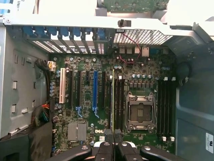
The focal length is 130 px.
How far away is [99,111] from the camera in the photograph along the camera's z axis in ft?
1.10

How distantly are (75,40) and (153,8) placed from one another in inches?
8.43

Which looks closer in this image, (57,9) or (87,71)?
(87,71)

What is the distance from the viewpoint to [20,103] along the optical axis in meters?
0.23

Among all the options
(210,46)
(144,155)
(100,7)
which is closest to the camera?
(144,155)

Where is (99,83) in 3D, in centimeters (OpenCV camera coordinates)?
(-1.8, 0.3, 33.6)

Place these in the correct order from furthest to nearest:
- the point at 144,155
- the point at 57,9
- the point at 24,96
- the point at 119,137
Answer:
the point at 57,9, the point at 24,96, the point at 119,137, the point at 144,155

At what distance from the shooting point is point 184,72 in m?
0.30

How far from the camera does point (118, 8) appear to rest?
323mm

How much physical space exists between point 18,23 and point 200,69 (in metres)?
0.32

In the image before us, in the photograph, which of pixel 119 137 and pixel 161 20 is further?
pixel 161 20

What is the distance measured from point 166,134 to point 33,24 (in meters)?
0.36

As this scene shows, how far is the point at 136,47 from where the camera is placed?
0.31 m

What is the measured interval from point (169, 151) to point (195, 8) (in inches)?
15.65

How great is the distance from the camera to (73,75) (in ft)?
1.08

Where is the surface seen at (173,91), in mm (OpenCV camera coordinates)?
(173, 26, 338)

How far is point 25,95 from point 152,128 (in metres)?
0.29

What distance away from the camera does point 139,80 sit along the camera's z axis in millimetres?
338

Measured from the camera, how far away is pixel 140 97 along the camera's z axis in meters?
0.33

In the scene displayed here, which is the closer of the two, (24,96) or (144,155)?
(144,155)

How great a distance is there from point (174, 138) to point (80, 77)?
0.902ft

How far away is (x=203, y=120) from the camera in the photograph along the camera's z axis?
243 mm

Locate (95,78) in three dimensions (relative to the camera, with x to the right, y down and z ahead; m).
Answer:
(-0.028, -0.009, 0.330)
